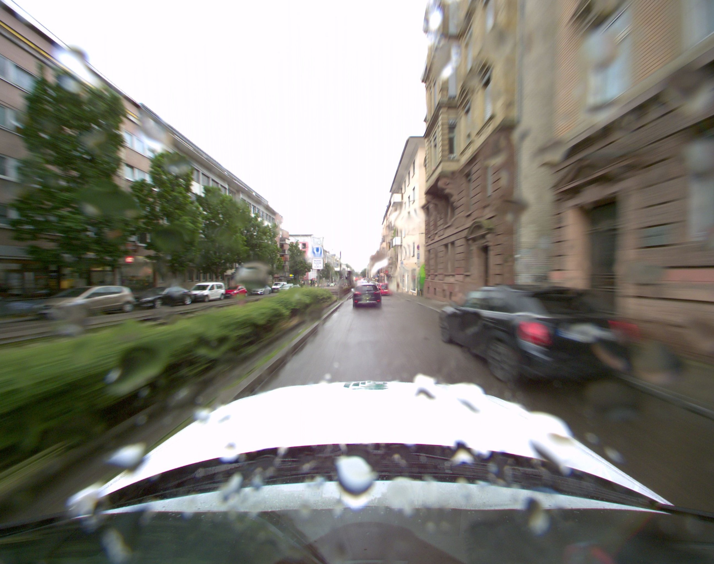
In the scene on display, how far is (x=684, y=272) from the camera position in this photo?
4.70 metres

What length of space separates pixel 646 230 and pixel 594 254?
163 centimetres

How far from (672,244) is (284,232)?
7212cm

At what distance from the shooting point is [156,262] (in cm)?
2219

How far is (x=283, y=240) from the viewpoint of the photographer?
67.0 meters

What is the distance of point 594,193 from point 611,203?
511 millimetres

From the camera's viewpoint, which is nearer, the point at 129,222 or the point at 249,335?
the point at 249,335

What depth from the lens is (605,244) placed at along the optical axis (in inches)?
259

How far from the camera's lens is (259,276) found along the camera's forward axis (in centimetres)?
5538

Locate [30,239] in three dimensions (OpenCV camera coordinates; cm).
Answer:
(-1831, -223, 1475)

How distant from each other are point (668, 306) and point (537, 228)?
6680 mm

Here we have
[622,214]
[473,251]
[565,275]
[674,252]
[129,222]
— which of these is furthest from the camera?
[129,222]

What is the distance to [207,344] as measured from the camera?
4.02 metres

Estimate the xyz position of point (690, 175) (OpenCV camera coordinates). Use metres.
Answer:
(5.97, -1.88, 4.86)

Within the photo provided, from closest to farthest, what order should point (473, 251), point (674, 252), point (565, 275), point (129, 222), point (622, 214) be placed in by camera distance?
1. point (674, 252)
2. point (622, 214)
3. point (565, 275)
4. point (473, 251)
5. point (129, 222)

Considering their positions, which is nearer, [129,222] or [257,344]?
[257,344]

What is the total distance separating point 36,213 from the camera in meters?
14.0

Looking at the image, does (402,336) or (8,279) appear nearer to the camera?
(402,336)

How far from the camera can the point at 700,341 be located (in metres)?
4.38

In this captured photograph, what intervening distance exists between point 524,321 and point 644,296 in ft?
12.3

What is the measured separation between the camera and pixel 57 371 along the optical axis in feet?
6.61

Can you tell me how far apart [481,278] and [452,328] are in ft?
26.2

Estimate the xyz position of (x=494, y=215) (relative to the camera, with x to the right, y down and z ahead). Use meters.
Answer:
(5.70, -2.75, 11.47)
